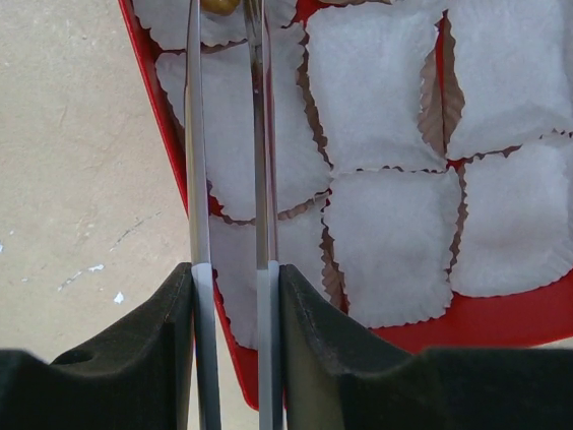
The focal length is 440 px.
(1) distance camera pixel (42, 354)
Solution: around 247mm
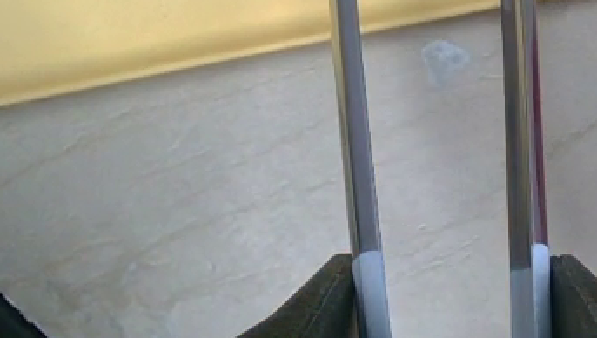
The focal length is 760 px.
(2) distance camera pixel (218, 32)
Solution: around 269mm
